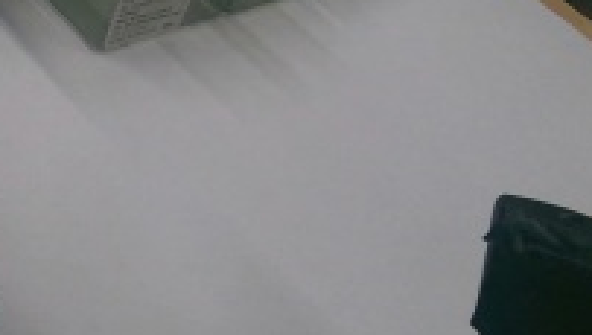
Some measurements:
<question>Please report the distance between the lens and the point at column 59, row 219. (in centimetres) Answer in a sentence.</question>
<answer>As far as I can tell, the point at column 59, row 219 is 15.1 cm from the camera.</answer>
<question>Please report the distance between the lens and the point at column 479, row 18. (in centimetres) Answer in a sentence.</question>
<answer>As far as I can tell, the point at column 479, row 18 is 35.6 cm from the camera.</answer>
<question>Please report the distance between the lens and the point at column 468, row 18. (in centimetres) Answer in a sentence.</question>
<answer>As far as I can tell, the point at column 468, row 18 is 34.9 cm from the camera.</answer>
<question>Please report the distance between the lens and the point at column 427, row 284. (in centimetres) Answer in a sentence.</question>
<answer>As far as I can tell, the point at column 427, row 284 is 20.2 cm from the camera.</answer>
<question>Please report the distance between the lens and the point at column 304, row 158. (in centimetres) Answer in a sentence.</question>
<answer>As far as I can tell, the point at column 304, row 158 is 21.2 cm from the camera.</answer>
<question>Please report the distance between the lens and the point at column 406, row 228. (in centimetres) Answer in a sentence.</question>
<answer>As far as I can tell, the point at column 406, row 228 is 21.4 cm from the camera.</answer>
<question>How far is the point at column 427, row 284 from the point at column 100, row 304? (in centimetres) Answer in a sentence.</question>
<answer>The direct distance between the point at column 427, row 284 and the point at column 100, row 304 works out to 10.3 cm.</answer>
